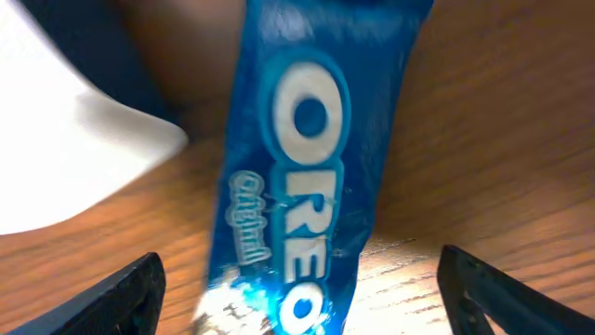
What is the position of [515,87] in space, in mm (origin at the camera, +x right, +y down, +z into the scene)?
(76, -27, 103)

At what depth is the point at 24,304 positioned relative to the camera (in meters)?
0.143

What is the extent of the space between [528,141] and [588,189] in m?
0.025

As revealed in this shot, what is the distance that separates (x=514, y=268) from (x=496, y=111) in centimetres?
5.7

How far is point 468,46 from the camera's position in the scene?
104 millimetres

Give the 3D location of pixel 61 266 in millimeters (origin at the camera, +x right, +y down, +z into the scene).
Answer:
(-107, 46, 138)

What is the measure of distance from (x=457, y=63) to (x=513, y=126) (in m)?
0.029

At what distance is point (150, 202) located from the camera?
128 millimetres

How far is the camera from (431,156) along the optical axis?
0.109 meters

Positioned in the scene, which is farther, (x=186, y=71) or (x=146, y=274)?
(x=186, y=71)

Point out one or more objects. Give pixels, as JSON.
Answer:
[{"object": "blue Oreo packet", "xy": [307, 158]}]

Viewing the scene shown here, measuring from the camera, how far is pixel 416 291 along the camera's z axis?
0.113 m

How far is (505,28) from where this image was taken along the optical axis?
102 millimetres

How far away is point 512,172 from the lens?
0.105 meters

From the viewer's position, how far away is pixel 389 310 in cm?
11.5

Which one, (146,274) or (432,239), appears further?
(432,239)

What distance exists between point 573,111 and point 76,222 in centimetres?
20.0

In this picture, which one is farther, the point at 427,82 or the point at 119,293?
the point at 427,82
